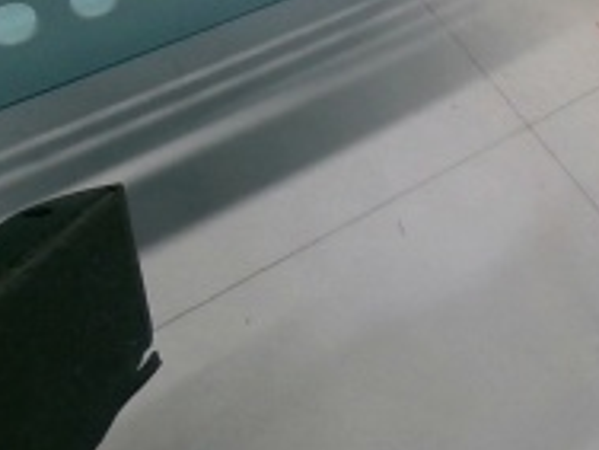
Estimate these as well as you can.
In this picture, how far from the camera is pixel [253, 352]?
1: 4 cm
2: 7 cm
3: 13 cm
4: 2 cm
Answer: 3
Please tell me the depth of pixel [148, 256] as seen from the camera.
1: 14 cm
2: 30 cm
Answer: 1
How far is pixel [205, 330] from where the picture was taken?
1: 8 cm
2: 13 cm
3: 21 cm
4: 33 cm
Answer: 2
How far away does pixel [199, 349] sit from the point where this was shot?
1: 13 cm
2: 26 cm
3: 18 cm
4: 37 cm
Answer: 1
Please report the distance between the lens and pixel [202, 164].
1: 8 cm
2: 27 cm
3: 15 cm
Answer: 3
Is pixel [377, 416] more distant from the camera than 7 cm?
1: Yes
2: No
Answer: 1
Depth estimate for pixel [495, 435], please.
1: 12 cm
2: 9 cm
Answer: 1
